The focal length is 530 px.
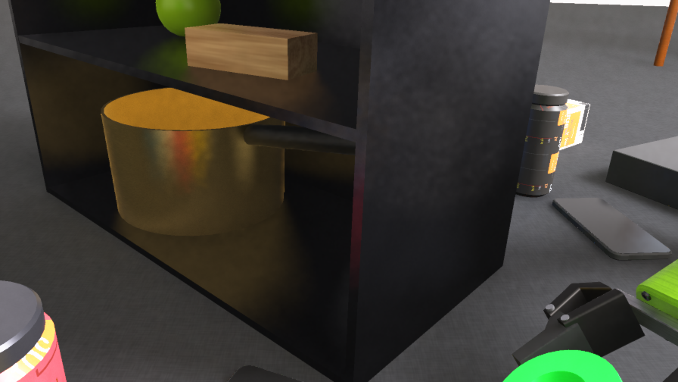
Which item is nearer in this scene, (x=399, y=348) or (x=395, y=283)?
(x=395, y=283)

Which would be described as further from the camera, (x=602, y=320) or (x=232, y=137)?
(x=232, y=137)

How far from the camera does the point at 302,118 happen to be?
0.327m

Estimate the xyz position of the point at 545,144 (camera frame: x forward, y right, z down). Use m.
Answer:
(0.664, 0.258, -0.058)

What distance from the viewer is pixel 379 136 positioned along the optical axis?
306 millimetres

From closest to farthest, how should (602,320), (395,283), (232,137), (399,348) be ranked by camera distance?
(602,320) < (395,283) < (399,348) < (232,137)

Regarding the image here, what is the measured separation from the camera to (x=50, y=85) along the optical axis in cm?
62.8

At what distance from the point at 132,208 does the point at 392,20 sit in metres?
0.389

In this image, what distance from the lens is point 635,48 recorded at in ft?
6.799

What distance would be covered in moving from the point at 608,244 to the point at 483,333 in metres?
0.223

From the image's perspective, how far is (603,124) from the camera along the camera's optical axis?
40.98 inches

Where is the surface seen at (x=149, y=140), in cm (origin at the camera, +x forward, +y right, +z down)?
(51.6, -18.4, -4.9)

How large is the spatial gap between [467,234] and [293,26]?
34.0 cm

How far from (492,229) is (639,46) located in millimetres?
2060

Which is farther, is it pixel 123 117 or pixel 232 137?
pixel 123 117

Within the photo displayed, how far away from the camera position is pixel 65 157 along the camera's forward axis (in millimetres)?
665

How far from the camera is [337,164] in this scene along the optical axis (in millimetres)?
651

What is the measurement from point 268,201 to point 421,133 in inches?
11.49

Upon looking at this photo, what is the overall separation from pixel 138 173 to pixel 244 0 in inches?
10.96

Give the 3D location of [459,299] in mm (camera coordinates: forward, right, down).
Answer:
(474, 108, 97)

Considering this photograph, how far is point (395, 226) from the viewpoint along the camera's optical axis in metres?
0.349

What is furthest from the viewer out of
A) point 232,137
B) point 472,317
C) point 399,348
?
point 232,137

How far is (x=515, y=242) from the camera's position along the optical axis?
0.583 metres
